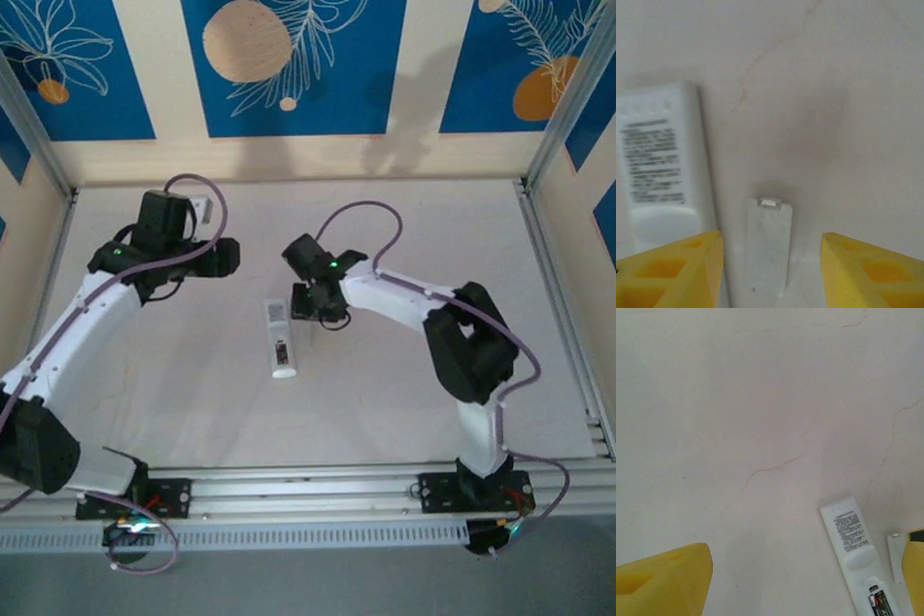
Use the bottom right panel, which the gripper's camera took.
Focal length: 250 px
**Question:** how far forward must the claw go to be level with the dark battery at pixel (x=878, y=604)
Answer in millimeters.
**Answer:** 118 millimeters

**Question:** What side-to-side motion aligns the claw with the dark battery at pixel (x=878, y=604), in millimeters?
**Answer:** right 84 millimeters

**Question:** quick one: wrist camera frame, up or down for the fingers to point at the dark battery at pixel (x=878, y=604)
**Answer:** down

